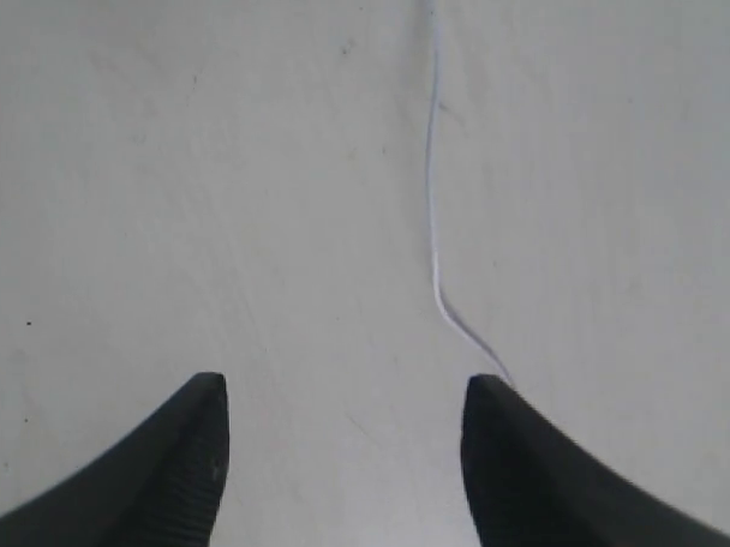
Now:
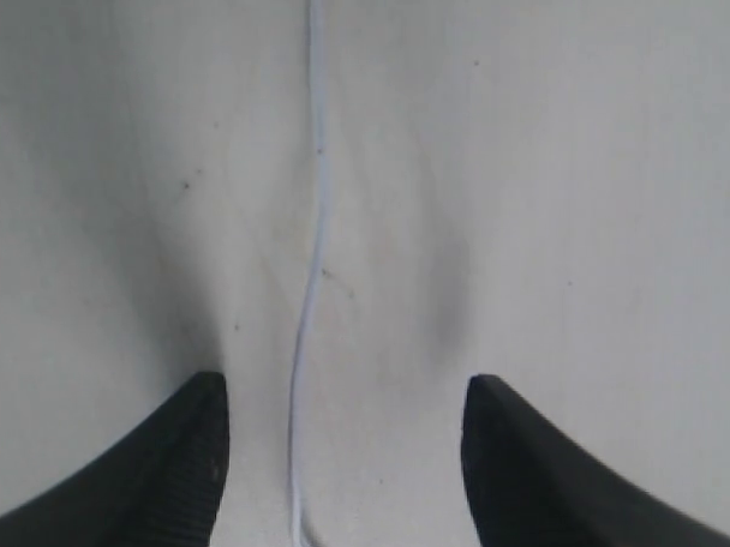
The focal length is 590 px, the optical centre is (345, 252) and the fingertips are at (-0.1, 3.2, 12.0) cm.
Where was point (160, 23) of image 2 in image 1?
out of view
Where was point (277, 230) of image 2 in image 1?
[405, 79]
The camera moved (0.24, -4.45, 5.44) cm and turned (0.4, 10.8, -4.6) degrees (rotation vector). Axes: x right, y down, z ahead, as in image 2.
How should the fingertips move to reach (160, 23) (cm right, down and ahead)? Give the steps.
Same point in image 1: out of view, so can't triangulate
Depth ≈ 10.6 cm
Right of the camera = (x - centre x) × depth / focal length = (160 - 345) × 10.6 / 590 = -3.3 cm
Down from the camera = (y - centre y) × depth / focal length = (23 - 252) × 10.6 / 590 = -4.1 cm
Offset = (right, down, depth) - fingertips = (-3.3, -4.1, 10.6) - (-0.1, 3.2, 12.0) = (-3.2, -7.3, -1.4) cm
Would the fingertips close on that exact spot? no
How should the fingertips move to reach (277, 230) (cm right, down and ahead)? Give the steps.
Same point in image 1: (405, 79)
Lens distortion: small
Corrected for the turn = (405, 79) rotated by (-0.4, -10.8, 4.6) degrees = (307, 85)
Parallax in y = 85 - 230 = -145 px
Pixels from centre = 85 - 252 = -167 px
Depth = (focal length × move down - pixels from centre × move ahead) / parallax = (590 × (-4.45) - (-167) × 5.44) / (-145) = (-2625.5 - (-908.48)) / (-145) = -1717.02 / (-145) = 11.8 cm
Right of the camera = (x - centre x) × depth / focal length = (277 - 345) × 11.8 / 590 = -1.4 cm
Down from the camera = (y - centre y) × depth / focal length = (230 - 252) × 11.8 / 590 = -0.4 cm
Offset = (right, down, depth) - fingertips = (-1.4, -0.4, 11.8) - (-0.1, 3.2, 12.0) = (-1.3, -3.6, -0.2) cm
Would the fingertips close on that exact spot? no
